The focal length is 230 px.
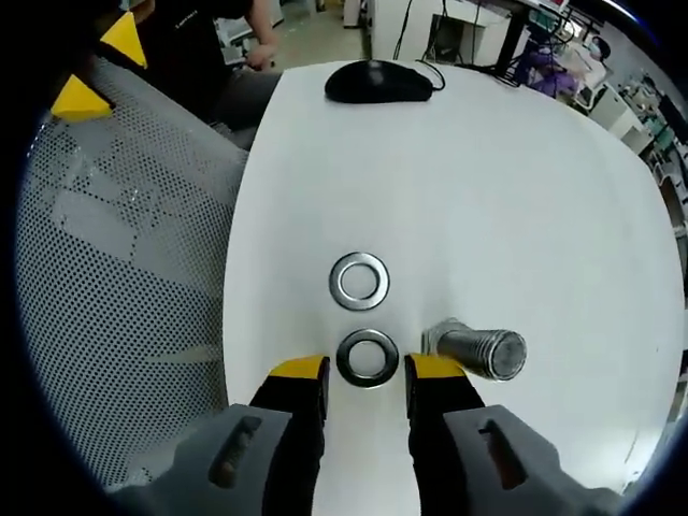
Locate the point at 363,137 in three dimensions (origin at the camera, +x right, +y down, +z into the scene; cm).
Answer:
(0.6, -10.2, 17.3)

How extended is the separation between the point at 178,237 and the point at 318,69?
0.265 meters

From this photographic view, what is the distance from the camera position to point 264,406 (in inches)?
2.38

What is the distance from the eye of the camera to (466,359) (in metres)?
0.077

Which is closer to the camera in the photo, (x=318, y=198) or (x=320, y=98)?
(x=318, y=198)

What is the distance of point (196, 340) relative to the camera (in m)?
0.136

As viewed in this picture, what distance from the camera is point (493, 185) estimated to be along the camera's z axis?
0.154 metres

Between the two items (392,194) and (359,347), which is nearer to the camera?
(359,347)

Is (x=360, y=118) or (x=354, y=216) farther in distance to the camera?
(x=360, y=118)

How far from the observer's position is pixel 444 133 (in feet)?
0.564

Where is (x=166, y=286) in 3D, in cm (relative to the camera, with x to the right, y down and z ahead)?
(-13.5, 2.0, 11.9)

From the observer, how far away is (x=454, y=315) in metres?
0.128

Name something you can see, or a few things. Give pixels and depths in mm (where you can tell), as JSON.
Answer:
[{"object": "black mouse", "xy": [378, 82], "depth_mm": 172}, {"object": "seated person", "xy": [231, 43]}, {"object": "metal threaded stud", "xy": [478, 353], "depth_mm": 67}, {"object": "white table", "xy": [484, 194], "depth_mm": 152}, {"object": "grey mesh chair", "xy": [118, 247]}]

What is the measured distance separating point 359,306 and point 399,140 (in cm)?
13.8

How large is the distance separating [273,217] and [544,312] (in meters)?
0.213

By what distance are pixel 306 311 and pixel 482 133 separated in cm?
22.0

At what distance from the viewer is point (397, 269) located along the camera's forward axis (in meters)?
0.139

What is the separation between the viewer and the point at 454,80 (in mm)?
206
